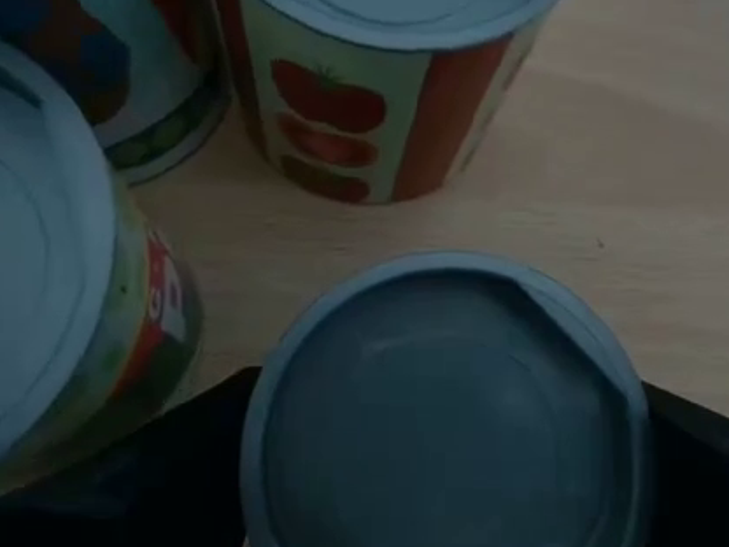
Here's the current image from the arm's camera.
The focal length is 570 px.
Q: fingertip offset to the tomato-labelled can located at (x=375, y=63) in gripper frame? For the jaws to reach the tomato-labelled can located at (x=375, y=63), they need to travel 1.3 centimetres left, 6.0 centimetres up and 0.4 centimetres back.
